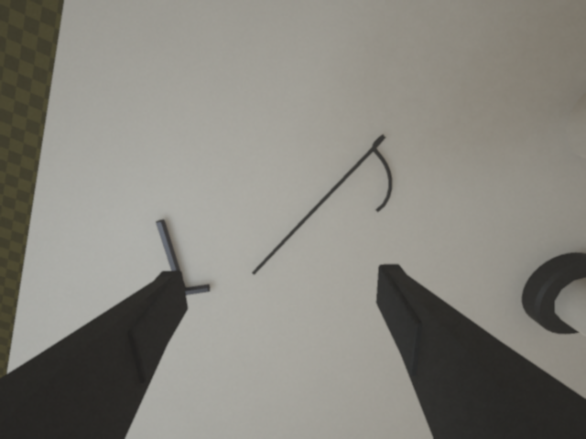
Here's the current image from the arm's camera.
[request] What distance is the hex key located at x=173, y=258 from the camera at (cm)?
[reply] 27.9 centimetres.
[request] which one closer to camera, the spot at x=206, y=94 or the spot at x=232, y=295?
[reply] The spot at x=206, y=94.
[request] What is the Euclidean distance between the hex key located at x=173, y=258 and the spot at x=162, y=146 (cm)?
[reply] 10.7 centimetres.
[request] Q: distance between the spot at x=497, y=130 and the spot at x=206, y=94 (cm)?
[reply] 26.0 centimetres.
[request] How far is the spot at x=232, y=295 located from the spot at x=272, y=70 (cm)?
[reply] 22.1 centimetres.
